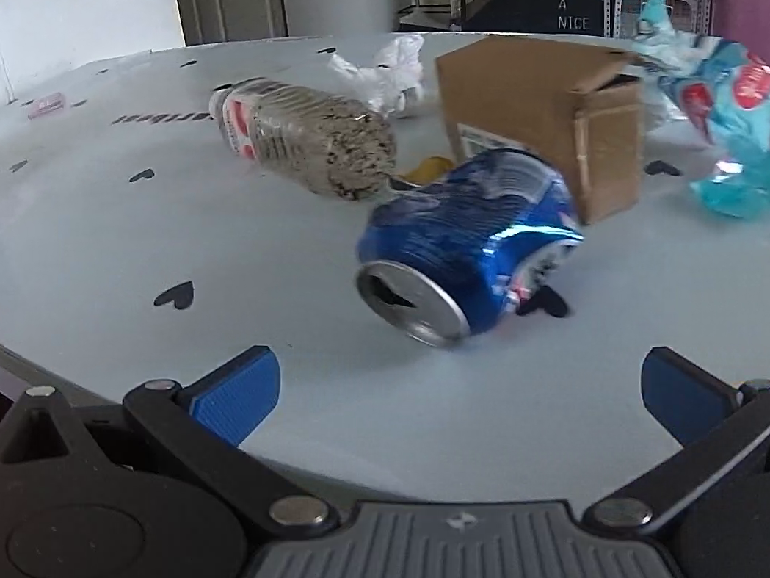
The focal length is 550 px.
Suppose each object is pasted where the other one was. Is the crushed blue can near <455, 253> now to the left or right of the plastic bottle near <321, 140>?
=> left
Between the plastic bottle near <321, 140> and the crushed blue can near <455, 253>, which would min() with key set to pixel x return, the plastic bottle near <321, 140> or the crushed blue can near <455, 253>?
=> the plastic bottle
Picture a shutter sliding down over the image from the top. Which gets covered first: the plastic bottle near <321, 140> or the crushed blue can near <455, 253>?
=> the plastic bottle
